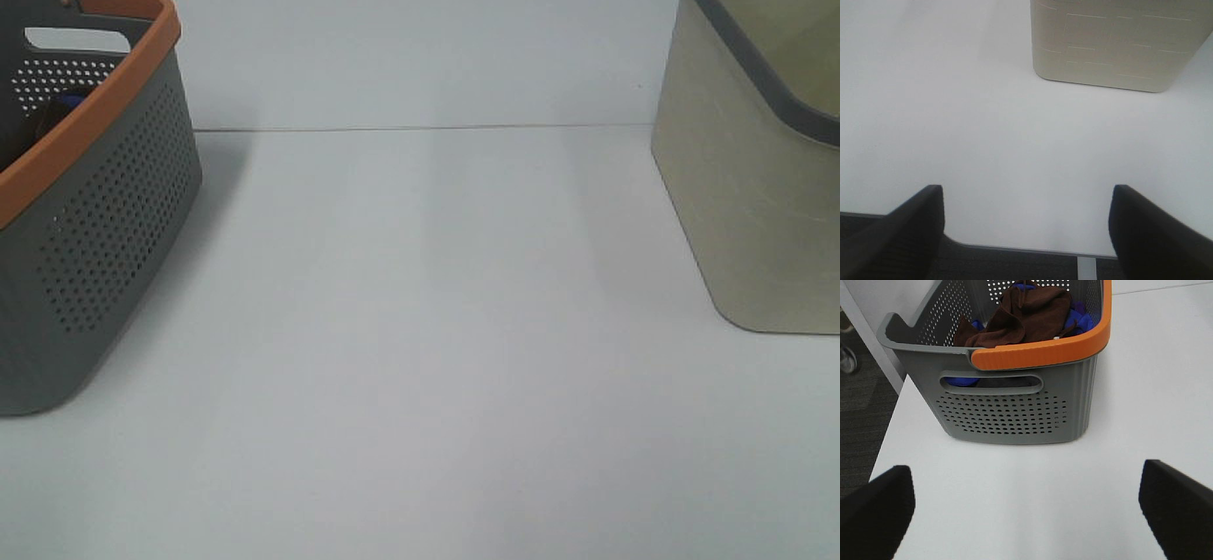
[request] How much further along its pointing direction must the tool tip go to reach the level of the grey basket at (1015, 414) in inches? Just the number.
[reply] 9
